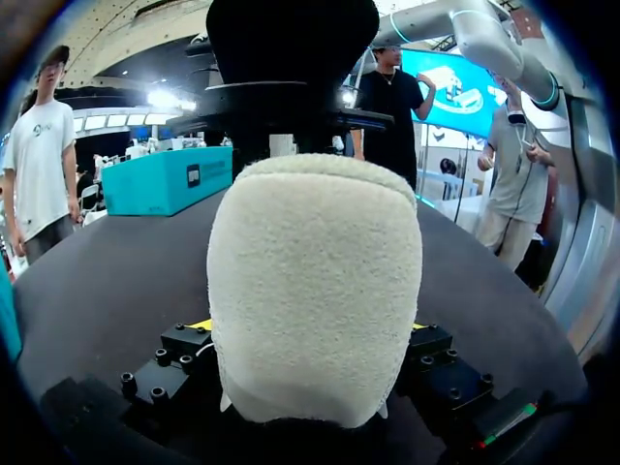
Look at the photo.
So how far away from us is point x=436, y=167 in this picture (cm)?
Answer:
Maybe 331.5cm.
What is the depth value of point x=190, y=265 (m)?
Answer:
It's 0.213m away.
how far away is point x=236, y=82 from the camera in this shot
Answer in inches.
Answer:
Roughly 3.2in.
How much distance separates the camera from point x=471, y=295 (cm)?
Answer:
I'd say 17.2cm.
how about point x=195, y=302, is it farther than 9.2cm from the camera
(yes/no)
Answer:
Yes.
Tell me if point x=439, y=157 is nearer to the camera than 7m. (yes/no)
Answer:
Yes.
